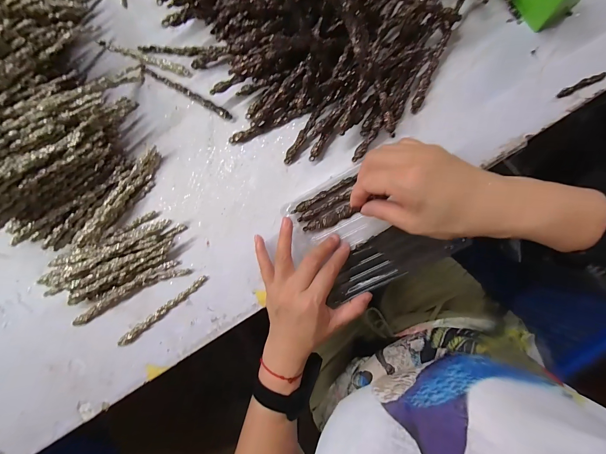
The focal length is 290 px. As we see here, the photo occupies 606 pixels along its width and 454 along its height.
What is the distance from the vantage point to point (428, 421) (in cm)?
20.6

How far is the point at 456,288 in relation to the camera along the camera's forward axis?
459mm

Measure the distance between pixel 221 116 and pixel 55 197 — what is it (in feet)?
0.779

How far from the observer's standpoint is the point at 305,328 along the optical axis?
1.055ft

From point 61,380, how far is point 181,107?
1.389 feet

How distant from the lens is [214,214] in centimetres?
38.7

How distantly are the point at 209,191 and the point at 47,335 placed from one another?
1.052 feet

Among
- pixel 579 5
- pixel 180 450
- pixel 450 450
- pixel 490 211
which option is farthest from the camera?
pixel 180 450

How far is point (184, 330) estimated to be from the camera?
1.273ft

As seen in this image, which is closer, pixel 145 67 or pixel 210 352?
pixel 145 67

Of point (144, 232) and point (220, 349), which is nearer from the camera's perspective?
point (144, 232)

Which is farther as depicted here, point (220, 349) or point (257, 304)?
point (220, 349)

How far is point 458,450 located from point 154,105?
49.2 cm

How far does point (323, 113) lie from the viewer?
0.350 metres

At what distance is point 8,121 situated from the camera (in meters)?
0.309

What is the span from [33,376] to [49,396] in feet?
0.123

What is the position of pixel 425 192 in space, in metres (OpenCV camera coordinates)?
(0.098, -0.028, 0.228)

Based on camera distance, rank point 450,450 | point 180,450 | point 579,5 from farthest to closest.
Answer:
point 180,450
point 579,5
point 450,450

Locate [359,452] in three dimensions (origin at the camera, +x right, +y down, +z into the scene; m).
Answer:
(0.042, 0.169, 0.215)

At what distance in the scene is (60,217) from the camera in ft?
1.253

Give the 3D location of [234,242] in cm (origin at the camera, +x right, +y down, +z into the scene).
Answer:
(-9.1, 2.0, 38.1)

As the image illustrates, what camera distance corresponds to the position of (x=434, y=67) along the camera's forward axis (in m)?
0.329

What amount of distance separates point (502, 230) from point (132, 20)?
1.730ft
